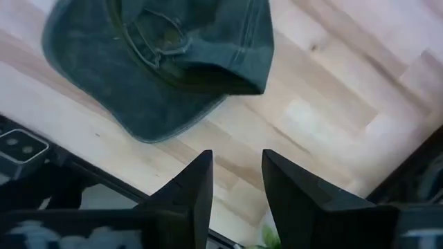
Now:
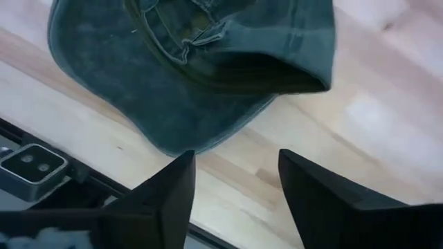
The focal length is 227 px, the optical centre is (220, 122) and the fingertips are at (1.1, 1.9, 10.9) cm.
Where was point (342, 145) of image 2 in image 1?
[282, 137]
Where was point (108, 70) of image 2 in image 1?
[92, 68]
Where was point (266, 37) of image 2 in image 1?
[217, 52]
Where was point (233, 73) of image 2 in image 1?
[194, 76]
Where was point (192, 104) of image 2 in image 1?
[161, 99]
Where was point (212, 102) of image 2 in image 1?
[177, 99]
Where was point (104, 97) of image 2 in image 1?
[86, 91]
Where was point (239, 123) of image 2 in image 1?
[199, 116]
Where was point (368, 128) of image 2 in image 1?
[301, 125]
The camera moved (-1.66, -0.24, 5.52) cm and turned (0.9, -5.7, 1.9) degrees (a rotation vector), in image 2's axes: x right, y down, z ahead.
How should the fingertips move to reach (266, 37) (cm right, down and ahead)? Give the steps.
Same point in image 1: (217, 52)
Lens distortion: small
Without the rotation = (217, 52) rotated by (-0.9, 5.7, -1.9) degrees = (237, 55)
Parallax in x = 237 − 266 = -29 px
Pixels from centre = 237 − 220 = 17 px
Depth = (focal length × move right − pixels from centre × move ahead) / parallax = (227 × (-1.66) − 17 × 5.52) / (-29) = (-376.82 − 93.84) / (-29) = -470.66 / (-29) = 16.2 cm
Right of the camera = (x − centre x) × depth / focal length = (266 − 220) × 16.2 / 227 = 3.3 cm
Down from the camera = (y − centre y) × depth / focal length = (37 − 122) × 16.2 / 227 = -6.1 cm
From the fingertips = (right, down, depth) − fingertips = (3.3, -6.1, 16.2) − (1.1, 1.9, 10.9) = (2.2, -8.0, 5.3) cm
If I closed now, would that point be between the fingertips? no
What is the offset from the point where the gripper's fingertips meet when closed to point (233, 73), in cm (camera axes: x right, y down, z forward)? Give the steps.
Same point in image 1: (194, 76)
Lens distortion: small
Without the rotation = (194, 76) rotated by (-0.9, 5.7, -1.9) degrees = (215, 81)
Parallax in x = 215 − 233 = -18 px
Pixels from centre = 215 − 220 = -5 px
Depth = (focal length × move right − pixels from centre × move ahead) / parallax = (227 × (-1.66) − (-5) × 5.52) / (-18) = (-376.82 − (-27.6)) / (-18) = -349.22 / (-18) = 19.4 cm
Right of the camera = (x − centre x) × depth / focal length = (233 − 220) × 19.4 / 227 = 1.1 cm
Down from the camera = (y − centre y) × depth / focal length = (73 − 122) × 19.4 / 227 = -4.2 cm
From the fingertips = (right, down, depth) − fingertips = (1.1, -4.2, 19.4) − (1.1, 1.9, 10.9) = (0.0, -6.1, 8.5) cm
If I closed now, would that point be between the fingertips? no
